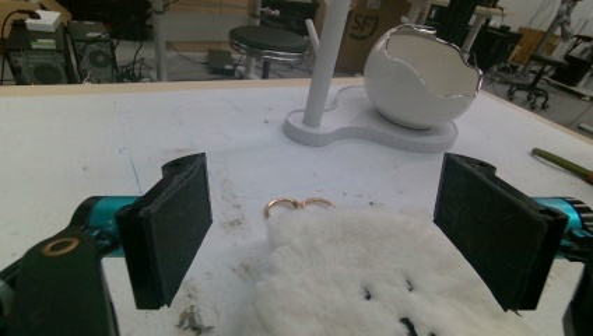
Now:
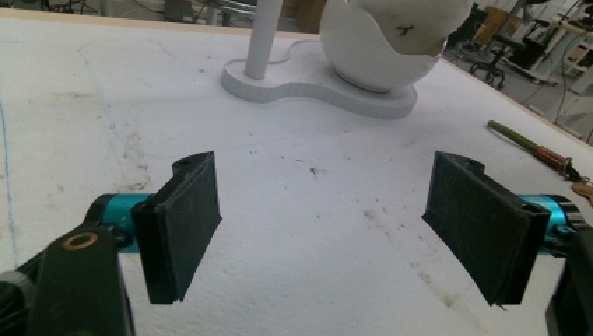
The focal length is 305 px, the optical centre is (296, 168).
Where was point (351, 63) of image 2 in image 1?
[395, 107]
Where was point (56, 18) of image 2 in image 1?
[153, 89]
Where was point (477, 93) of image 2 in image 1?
[518, 121]
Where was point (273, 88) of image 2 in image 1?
[329, 134]
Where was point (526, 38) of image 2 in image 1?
[568, 55]
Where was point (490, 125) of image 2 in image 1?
[534, 153]
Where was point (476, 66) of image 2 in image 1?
[514, 88]
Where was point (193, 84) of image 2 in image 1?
[262, 134]
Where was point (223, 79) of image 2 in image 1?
[285, 128]
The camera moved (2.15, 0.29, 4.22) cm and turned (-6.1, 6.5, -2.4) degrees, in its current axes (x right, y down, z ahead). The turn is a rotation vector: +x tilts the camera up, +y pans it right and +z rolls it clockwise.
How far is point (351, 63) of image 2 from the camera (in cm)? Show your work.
In image 1: (395, 107)
Lens distortion: small
With the camera's turn undone = (395, 107) rotated by (6.1, -6.5, 2.4) degrees = (363, 78)
Shift in y = 78 - 63 = 15 px
Pixels from centre = 78 - 168 = -90 px
Depth = (focal length × move down - pixels from centre × move ahead) / shift = (305 × 0.29 - (-90) × 4.22) / 15 = (88.45 - (-379.8)) / 15 = 468.25 / 15 = 31.2 cm
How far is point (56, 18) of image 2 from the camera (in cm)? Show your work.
In image 1: (153, 89)
Lens distortion: small
With the camera's turn undone = (153, 89) rotated by (6.1, -6.5, 2.4) degrees = (106, 39)
Shift in x = 106 - 56 = 50 px
Pixels from centre = 106 - 296 = -190 px
Depth = (focal length × move right - pixels from centre × move ahead) / shift = (305 × 2.15 - (-190) × 4.22) / 50 = (655.75 - (-801.8)) / 50 = 1457.55 / 50 = 29.2 cm
